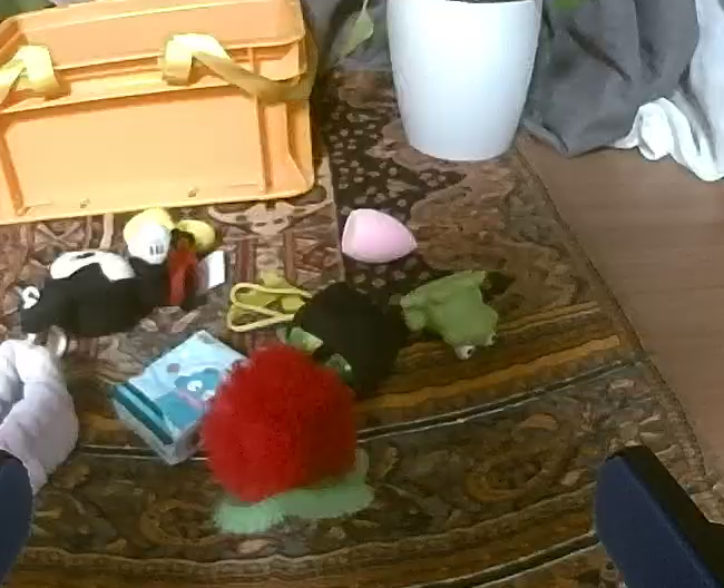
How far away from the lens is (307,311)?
0.383 meters

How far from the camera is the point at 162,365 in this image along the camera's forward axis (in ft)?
1.252

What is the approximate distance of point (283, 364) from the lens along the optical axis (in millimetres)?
327

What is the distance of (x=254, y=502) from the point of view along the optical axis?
316mm

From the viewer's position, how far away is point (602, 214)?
0.549m

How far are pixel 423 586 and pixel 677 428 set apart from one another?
178mm

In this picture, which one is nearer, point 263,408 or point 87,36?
point 263,408

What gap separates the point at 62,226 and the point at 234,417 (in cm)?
30.9

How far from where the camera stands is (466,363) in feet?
1.377

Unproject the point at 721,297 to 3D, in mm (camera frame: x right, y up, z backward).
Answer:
(269, -6, -464)

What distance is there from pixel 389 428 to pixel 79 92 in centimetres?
33.8

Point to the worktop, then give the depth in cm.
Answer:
(694, 266), 49.5 cm

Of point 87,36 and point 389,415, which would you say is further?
point 87,36

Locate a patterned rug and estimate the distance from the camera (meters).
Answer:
[416, 556], 0.319 meters

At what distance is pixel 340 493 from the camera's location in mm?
310

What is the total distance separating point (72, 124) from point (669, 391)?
0.473 metres

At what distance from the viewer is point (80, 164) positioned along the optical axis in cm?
52.2

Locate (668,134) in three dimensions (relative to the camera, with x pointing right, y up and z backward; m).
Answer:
(0.301, 0.151, -0.610)

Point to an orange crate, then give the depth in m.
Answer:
(137,144), 0.518 m

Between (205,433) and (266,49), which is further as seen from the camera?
(266,49)
